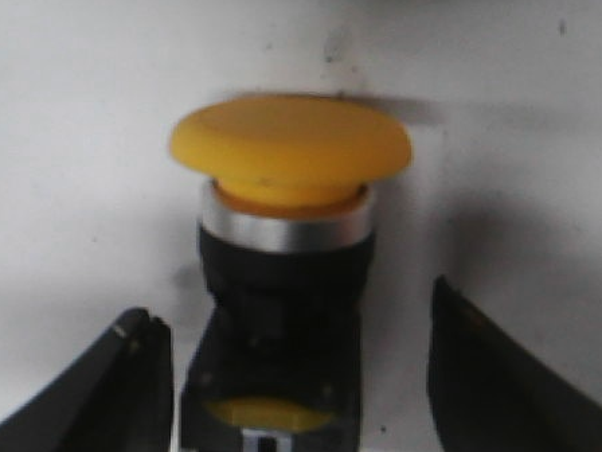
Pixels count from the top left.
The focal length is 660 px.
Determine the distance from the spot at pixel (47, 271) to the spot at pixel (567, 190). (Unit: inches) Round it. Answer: 4 in
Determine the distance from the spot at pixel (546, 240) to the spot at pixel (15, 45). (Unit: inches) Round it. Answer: 4 in
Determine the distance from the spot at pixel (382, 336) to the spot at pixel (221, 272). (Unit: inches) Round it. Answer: 2 in
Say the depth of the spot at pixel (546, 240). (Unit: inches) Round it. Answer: 5 in
